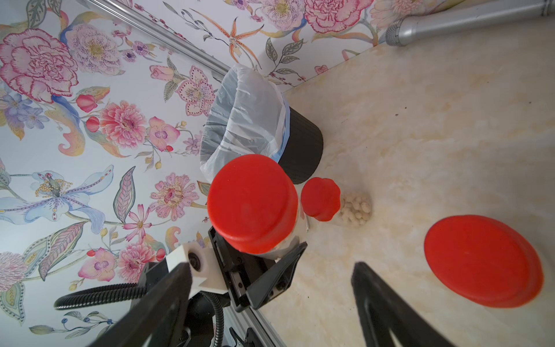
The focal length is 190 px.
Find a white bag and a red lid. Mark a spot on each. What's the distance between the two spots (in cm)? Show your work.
White bag: at (255, 120), depth ≈ 36.9 cm
Red lid: at (252, 207), depth ≈ 13.1 cm
Offset in the image plane ≈ 10.9 cm
Depth offset = 36.9 - 13.1 = 23.8 cm
Total distance = √(offset in the image plane² + depth offset²) = √(10.9² + 23.8²) = 26.2 cm
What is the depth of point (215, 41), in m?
0.615
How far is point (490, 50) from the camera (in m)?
0.291
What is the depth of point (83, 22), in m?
0.544
